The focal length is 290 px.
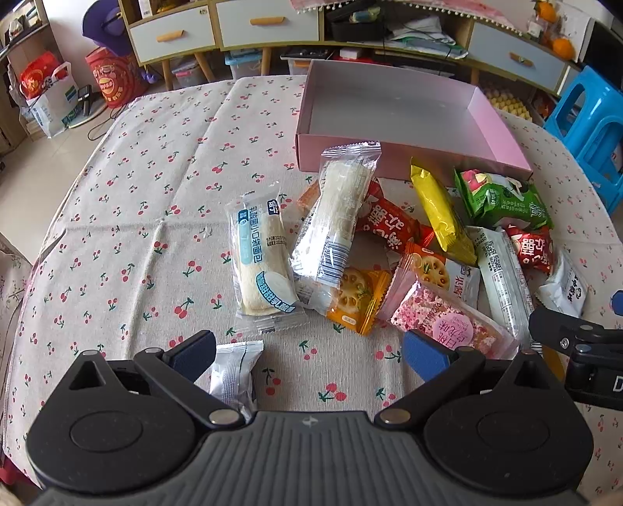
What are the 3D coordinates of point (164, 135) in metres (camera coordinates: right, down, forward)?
(-0.195, -0.175, 0.330)

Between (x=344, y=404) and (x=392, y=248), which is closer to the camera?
(x=344, y=404)

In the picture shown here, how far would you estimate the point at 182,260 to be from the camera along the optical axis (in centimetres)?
23.5

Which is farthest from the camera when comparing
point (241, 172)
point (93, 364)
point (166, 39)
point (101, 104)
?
point (101, 104)

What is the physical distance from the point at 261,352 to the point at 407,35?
1.102 meters

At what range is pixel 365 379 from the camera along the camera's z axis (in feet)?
0.599

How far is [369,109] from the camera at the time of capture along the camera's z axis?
339mm

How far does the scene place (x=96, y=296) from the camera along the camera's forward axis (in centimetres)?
21.8

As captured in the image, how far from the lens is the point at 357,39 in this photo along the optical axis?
78.9 cm

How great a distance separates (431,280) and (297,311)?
102mm

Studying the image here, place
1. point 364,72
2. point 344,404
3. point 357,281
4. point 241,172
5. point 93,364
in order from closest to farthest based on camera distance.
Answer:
1. point 93,364
2. point 344,404
3. point 357,281
4. point 241,172
5. point 364,72

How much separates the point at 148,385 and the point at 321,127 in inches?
12.51

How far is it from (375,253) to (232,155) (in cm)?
18.9

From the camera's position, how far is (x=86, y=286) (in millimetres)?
223

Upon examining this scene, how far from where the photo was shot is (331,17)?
0.723 meters

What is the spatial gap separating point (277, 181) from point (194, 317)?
148mm

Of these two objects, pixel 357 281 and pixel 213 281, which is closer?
pixel 357 281

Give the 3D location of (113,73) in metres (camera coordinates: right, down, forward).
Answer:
(-0.916, -0.897, 0.901)

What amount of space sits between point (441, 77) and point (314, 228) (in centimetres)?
33.0

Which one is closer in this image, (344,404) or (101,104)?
(344,404)

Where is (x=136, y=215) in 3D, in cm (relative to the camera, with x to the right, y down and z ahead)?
(-18.0, -5.2, 26.2)

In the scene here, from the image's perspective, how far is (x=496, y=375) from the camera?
0.252 feet

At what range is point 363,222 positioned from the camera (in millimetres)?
226
